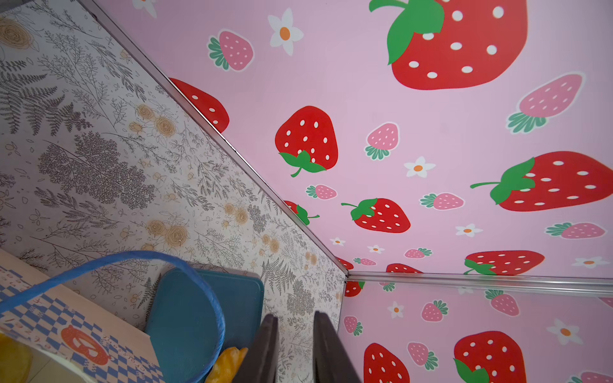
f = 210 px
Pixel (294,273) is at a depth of 68.1 centimeters.
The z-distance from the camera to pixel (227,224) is 52.8 centimeters.
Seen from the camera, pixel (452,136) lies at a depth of 40.7 centimeters.
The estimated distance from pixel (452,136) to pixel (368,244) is 44.9 centimeters.
